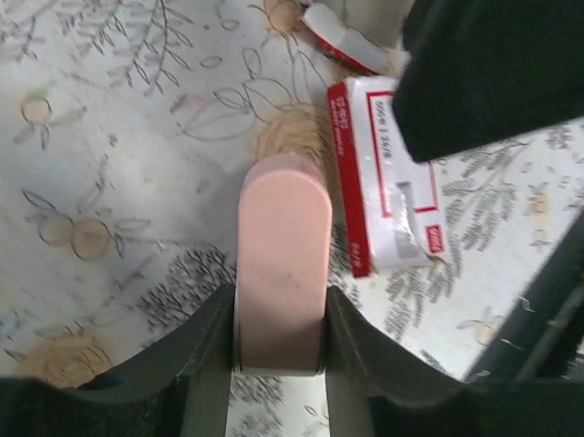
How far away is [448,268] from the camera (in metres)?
0.18

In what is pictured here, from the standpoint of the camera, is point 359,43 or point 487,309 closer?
point 359,43

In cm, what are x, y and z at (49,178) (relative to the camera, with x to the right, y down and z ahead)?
(-7.3, -1.2, 13.7)

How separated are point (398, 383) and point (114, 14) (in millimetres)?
140

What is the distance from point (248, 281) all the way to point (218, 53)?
8.6 centimetres

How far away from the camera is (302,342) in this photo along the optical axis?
119mm

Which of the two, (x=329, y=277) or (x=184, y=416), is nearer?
(x=184, y=416)

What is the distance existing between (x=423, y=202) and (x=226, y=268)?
0.236 ft

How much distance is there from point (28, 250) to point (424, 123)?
0.392ft

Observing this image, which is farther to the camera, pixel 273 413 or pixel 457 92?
pixel 273 413

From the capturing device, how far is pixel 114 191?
0.14 meters

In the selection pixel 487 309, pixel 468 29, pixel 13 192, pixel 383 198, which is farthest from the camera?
pixel 487 309

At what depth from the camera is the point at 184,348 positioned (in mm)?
91

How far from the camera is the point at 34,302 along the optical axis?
133 millimetres

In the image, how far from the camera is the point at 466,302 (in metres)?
0.18

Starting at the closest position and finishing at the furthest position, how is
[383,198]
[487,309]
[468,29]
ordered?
[468,29] < [383,198] < [487,309]

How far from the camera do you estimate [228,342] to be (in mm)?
130

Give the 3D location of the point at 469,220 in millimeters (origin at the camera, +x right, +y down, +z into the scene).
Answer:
(74, 1, 189)

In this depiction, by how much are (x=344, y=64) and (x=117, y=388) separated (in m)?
0.14

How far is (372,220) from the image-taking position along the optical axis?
0.15 meters

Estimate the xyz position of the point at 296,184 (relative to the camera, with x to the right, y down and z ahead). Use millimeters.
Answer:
(1, -8, 104)

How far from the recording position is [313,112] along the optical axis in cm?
16.8
